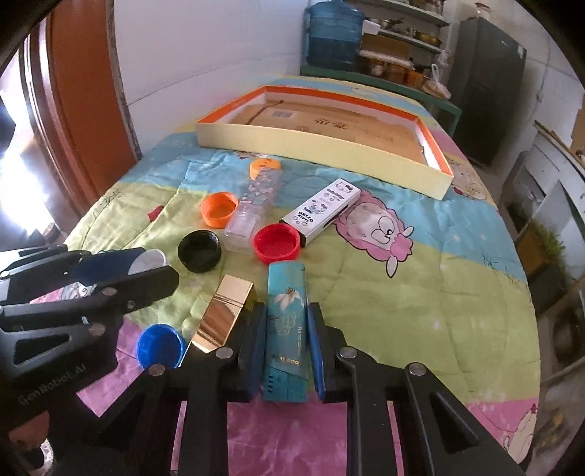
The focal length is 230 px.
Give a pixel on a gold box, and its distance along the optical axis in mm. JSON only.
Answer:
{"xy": [227, 311], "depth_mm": 110}

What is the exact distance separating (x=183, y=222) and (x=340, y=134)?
0.743ft

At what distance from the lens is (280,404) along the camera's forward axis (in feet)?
0.315

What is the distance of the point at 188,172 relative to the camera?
212mm

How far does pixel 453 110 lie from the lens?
0.702m

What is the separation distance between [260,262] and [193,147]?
0.198m

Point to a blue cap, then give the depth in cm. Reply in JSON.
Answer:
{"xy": [160, 346], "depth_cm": 10.3}

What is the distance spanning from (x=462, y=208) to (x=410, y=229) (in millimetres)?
104

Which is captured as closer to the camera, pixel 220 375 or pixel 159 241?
pixel 220 375

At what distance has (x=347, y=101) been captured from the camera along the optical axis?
1.107 feet

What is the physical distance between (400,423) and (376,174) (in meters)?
0.216

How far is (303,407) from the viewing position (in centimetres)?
9.5

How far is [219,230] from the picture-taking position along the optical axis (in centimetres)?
16.5

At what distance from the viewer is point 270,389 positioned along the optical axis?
0.306 feet

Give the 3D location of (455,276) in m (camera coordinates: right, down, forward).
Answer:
(0.134, 0.021, 0.146)

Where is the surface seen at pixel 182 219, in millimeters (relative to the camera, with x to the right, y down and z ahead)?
(-87, -25, 170)

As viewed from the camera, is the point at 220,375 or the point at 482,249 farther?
the point at 482,249

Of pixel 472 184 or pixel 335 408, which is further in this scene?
pixel 472 184

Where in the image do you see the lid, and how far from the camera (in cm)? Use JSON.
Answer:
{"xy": [150, 261], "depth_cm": 12.3}

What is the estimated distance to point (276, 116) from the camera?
291 millimetres

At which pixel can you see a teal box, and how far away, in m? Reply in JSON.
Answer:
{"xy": [287, 322], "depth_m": 0.113}
